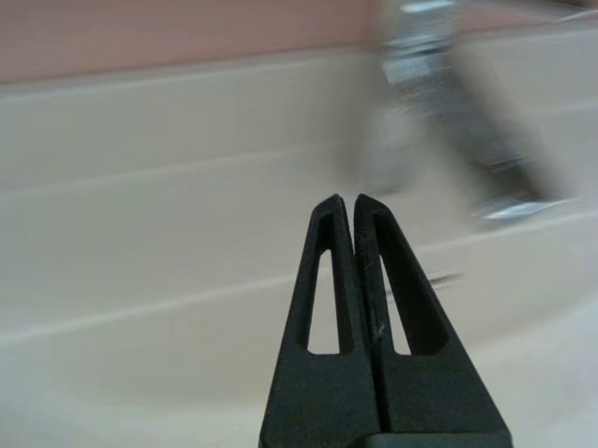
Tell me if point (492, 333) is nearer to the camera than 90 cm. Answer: Yes
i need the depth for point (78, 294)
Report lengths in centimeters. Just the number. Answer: 32.0
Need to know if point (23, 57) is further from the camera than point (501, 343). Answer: No
